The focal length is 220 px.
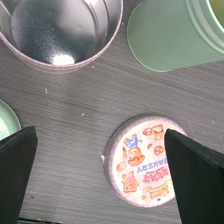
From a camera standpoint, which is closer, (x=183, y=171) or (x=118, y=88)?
(x=183, y=171)

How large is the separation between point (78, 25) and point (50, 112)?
0.118 m

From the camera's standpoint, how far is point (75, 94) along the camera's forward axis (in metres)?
0.287

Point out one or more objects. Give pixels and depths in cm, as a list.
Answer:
- printed round lid [145,159]: 30.9 cm

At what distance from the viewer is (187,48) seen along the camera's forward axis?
20.7cm

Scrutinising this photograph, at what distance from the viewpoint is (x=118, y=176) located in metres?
0.299

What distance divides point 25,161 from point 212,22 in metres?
0.161

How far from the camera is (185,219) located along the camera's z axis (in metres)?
0.114

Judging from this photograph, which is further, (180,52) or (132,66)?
(132,66)

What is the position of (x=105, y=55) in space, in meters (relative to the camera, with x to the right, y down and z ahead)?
(-0.010, -0.077, 0.294)

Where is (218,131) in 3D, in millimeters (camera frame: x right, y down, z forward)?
(171, 32, 358)

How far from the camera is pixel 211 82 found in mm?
347

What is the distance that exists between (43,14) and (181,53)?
6.85 inches

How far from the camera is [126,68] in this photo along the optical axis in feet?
0.999

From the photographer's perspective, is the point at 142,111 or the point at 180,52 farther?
the point at 142,111

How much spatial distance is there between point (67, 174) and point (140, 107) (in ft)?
0.451

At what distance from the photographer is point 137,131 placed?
30.0 centimetres

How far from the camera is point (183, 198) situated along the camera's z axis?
0.384 ft
